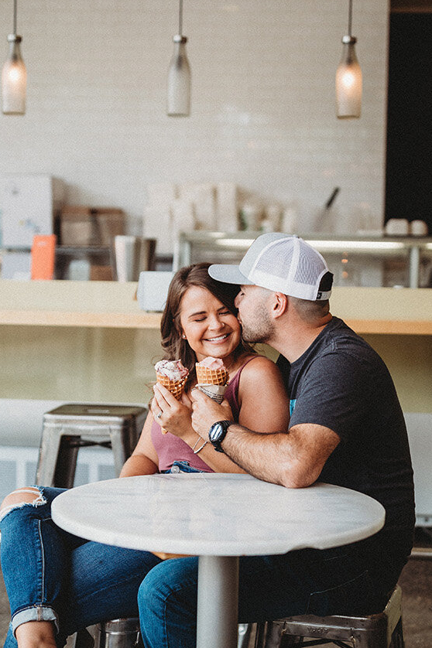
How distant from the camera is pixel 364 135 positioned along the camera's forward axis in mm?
6584

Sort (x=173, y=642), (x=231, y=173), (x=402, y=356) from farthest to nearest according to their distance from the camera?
(x=231, y=173), (x=402, y=356), (x=173, y=642)

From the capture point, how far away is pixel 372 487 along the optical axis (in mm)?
1982

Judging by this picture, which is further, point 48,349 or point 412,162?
point 412,162

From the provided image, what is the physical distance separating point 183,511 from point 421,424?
8.70 ft

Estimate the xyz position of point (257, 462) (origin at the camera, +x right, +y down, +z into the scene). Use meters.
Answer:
(0.08, 0.29, 1.88)

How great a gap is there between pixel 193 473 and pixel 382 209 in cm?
486

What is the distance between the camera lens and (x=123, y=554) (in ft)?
6.64

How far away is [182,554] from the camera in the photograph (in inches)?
58.7

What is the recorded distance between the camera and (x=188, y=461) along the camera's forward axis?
2249mm

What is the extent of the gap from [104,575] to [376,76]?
5.24 metres

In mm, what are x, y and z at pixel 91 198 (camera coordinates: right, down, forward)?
(-909, -919, 6839)

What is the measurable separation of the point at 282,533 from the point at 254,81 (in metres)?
5.60

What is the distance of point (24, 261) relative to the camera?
663 cm

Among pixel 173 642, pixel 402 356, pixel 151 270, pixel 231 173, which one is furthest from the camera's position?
pixel 231 173

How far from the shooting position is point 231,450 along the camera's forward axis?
1908 mm

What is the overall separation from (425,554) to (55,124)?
15.6ft

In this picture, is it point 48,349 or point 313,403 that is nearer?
point 313,403

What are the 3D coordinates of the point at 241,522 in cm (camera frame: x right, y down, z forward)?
(4, 34, 155)

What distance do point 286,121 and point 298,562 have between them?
17.0 feet

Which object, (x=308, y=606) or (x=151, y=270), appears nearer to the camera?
(x=308, y=606)

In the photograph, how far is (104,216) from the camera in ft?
21.6

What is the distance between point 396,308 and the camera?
3873mm
